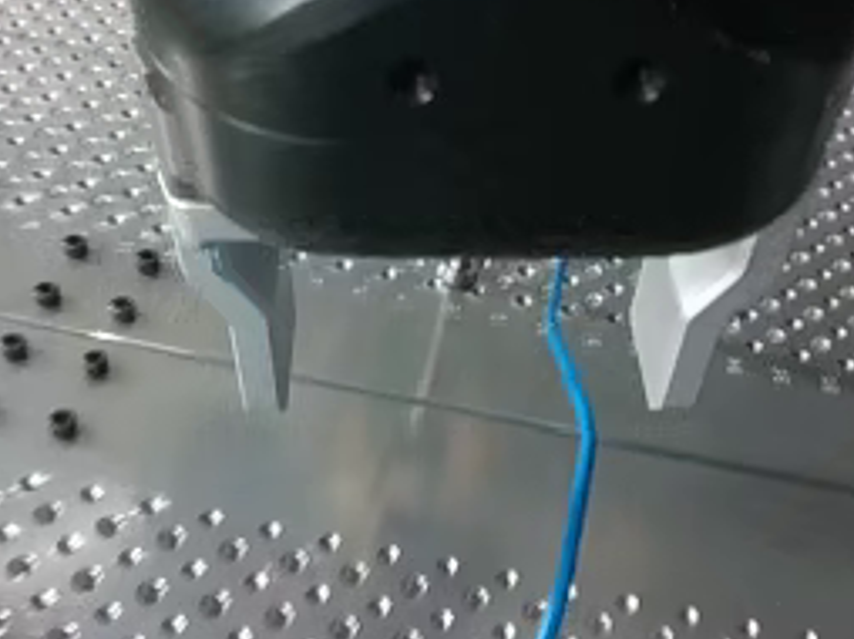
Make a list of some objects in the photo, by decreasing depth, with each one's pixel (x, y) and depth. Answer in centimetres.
1. small black screw: [15, 348]; 37.1 cm
2. small black screw: [65, 422]; 35.4 cm

